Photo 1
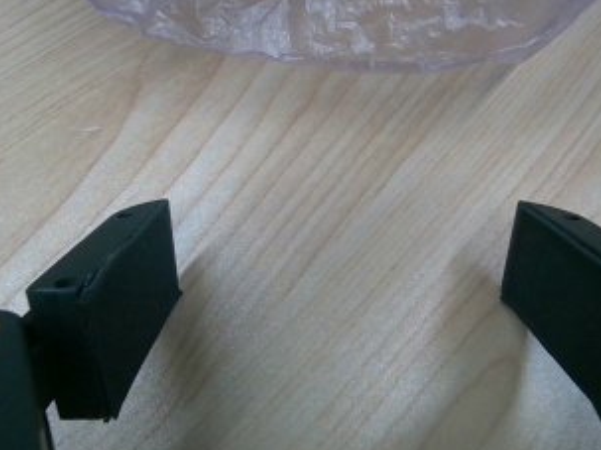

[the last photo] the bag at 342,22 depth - 0.144 meters.
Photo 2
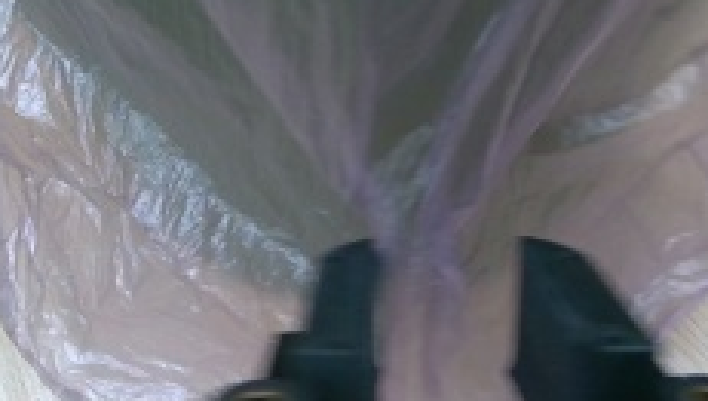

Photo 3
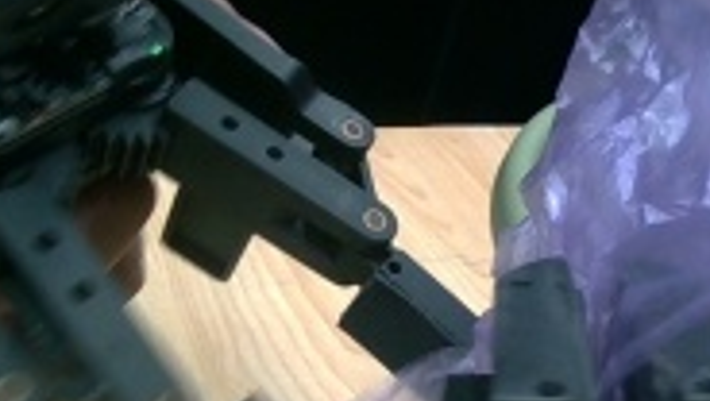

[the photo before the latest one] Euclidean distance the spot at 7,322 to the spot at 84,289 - 0.022 meters.
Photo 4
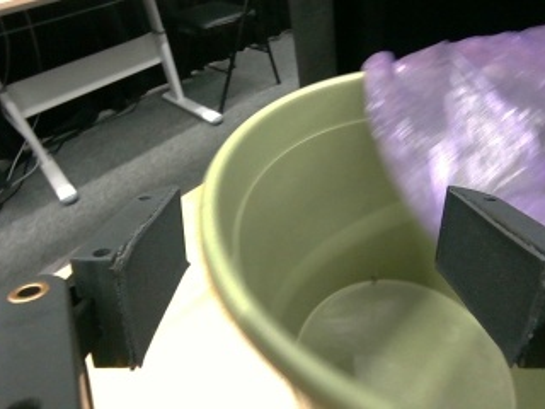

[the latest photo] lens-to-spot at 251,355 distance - 0.311 meters.
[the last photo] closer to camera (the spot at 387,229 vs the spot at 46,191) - The spot at 387,229.
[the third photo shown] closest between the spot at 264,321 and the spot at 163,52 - The spot at 163,52.
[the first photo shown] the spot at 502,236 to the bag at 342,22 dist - 0.087 meters.
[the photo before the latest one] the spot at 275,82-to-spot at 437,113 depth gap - 1.415 meters.
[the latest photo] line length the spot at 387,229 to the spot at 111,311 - 0.232 meters.
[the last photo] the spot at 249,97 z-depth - 2.044 meters.
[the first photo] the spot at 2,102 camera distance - 0.131 meters.
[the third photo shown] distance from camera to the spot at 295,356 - 0.414 meters.
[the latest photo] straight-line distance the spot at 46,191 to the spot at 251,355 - 1.622 meters.
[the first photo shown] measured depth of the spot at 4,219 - 0.114 meters.
